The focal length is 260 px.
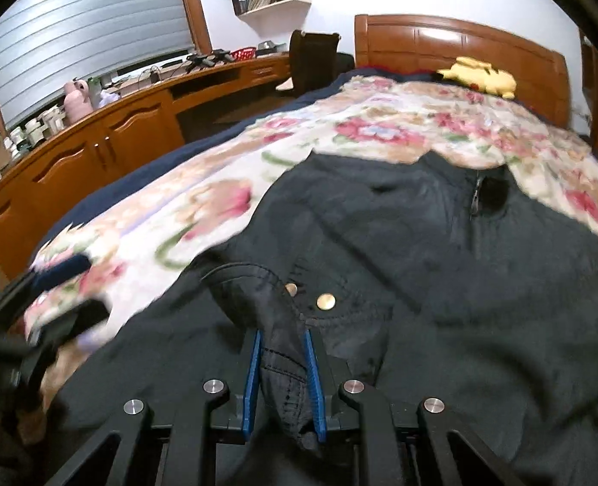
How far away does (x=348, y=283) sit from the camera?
8.51 inches

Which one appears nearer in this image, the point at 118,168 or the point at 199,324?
the point at 199,324

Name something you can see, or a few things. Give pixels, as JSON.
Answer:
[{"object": "jacket", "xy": [435, 256]}]

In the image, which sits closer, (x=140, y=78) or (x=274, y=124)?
(x=274, y=124)

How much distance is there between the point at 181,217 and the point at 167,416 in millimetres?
344

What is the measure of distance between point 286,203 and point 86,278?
291 mm

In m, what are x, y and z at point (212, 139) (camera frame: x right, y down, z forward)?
(-0.237, -0.295, 0.690)

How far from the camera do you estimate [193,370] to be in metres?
0.175

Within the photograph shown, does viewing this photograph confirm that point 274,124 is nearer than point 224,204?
No

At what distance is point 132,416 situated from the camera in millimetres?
55

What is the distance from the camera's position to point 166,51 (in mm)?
1268

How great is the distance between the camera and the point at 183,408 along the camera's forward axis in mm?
62

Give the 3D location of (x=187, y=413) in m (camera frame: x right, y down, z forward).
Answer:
(-0.031, 0.048, 0.060)

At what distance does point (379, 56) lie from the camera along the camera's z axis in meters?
1.409

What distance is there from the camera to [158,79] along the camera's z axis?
3.883 feet

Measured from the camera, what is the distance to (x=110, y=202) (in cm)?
47.8

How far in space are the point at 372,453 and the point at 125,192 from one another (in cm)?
63.5

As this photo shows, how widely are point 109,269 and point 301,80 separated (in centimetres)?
121.7
